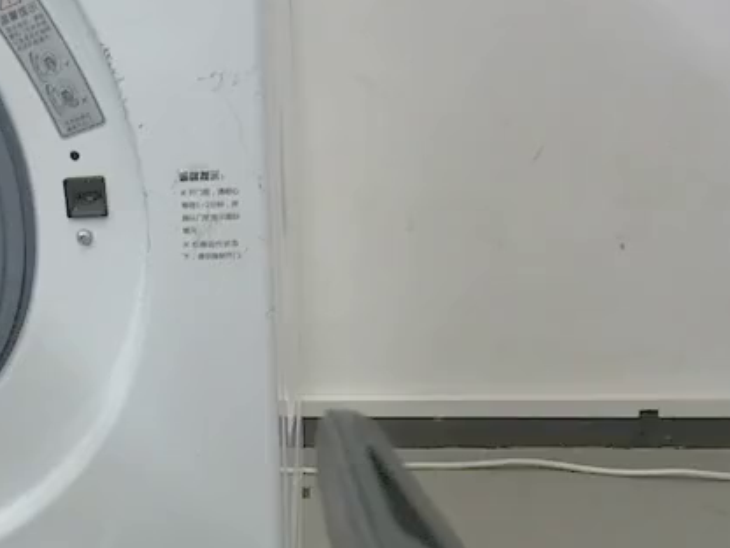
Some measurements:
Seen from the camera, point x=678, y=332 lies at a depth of 1.074 m.
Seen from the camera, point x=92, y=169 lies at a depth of 0.443 m.
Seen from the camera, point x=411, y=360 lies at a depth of 1.074 m.
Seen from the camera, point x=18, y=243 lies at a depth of 0.454 m.
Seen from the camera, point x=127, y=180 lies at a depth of 0.444 m.
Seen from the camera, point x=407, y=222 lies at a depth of 1.015 m.
